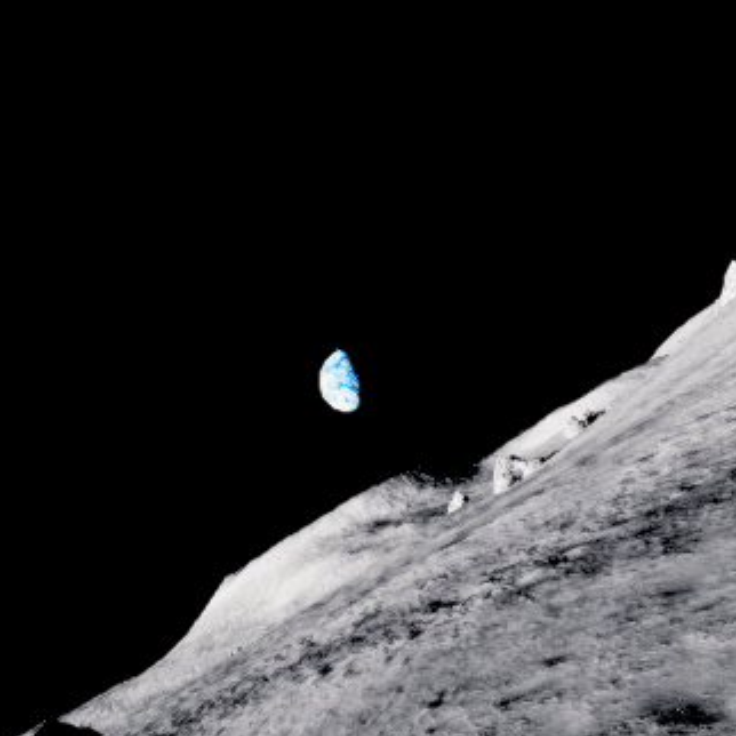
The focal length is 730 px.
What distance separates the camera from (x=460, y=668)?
41.3ft

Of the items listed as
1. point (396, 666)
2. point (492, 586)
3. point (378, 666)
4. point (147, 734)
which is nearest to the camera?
point (396, 666)

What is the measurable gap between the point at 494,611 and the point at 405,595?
56.7 feet

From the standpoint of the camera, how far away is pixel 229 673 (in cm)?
5657

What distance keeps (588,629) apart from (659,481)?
42.0ft

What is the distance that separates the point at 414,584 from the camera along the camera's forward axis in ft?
116

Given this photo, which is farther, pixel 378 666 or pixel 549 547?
pixel 549 547

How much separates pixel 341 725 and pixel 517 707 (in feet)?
19.7

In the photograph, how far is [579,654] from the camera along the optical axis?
9.44 meters

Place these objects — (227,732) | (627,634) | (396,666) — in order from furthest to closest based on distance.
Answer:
1. (227,732)
2. (396,666)
3. (627,634)

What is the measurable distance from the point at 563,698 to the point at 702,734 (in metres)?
2.81

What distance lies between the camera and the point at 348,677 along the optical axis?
1896cm

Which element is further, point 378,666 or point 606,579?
point 378,666

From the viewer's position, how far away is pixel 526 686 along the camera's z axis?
9.33 meters

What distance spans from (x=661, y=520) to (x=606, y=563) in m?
2.18

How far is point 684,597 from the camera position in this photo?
30.7 feet

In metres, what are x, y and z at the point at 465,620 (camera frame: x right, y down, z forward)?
(2.43, 6.43, 17.41)

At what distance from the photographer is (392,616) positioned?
92.6 feet

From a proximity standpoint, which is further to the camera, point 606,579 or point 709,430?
point 709,430

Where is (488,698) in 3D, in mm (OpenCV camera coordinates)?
(1723, 4790, 9801)

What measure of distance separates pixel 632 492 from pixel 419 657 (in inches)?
407

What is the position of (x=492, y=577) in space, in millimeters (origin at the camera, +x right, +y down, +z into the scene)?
(3986, 6848, 22492)

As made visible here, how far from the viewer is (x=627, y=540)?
15759 mm
